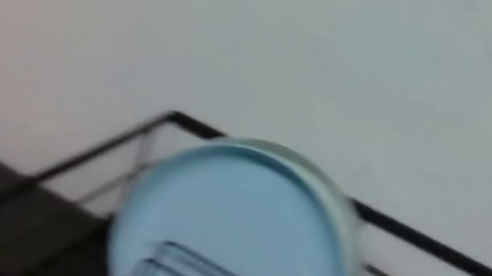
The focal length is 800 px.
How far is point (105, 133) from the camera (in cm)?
82.4
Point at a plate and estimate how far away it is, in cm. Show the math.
Pixel: (233, 258)
Endpoints: (108, 254), (355, 254)
Size in the image = 355 - 108 = 247 px
Physical size ≈ 20.6 cm
Depth = focal length · physical size / size in the image = 800 · 20.6 / 247 = 66.7 cm
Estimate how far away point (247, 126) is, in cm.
76.9
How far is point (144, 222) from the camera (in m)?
0.661
